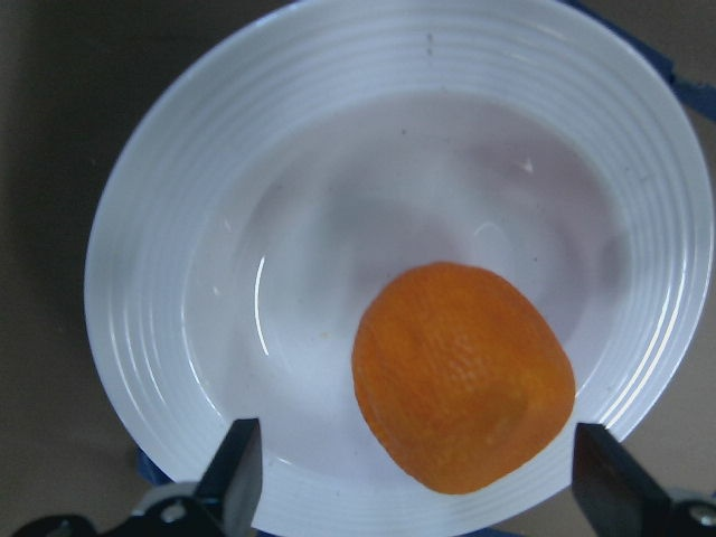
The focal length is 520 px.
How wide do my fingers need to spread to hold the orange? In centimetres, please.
7.1 centimeters or so.
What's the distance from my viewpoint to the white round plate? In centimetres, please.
Roughly 17.1 centimeters from the viewpoint.
